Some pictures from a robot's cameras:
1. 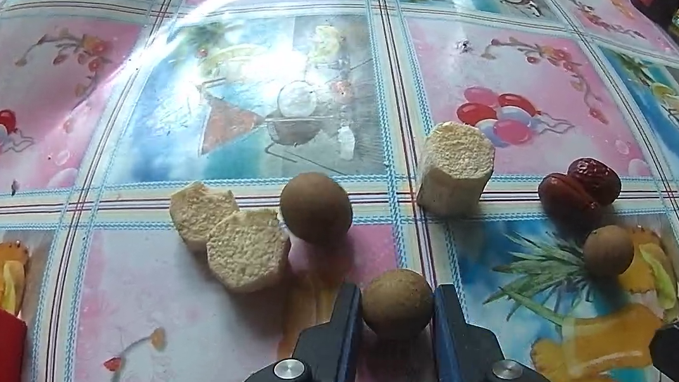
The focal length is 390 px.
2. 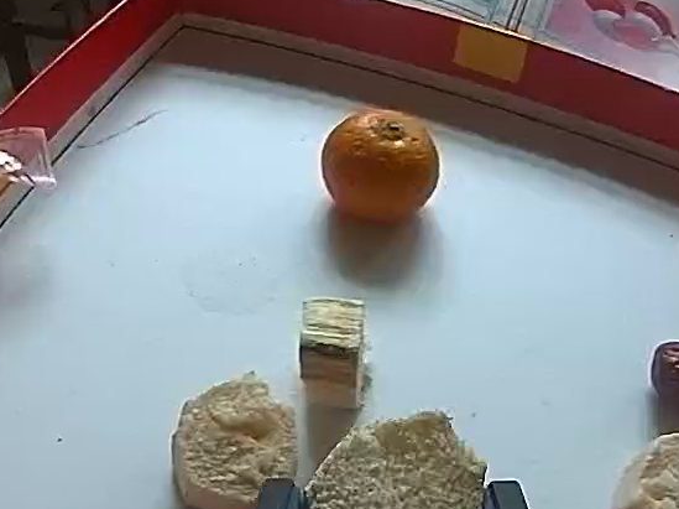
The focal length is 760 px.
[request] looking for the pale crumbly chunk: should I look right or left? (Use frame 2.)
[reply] left
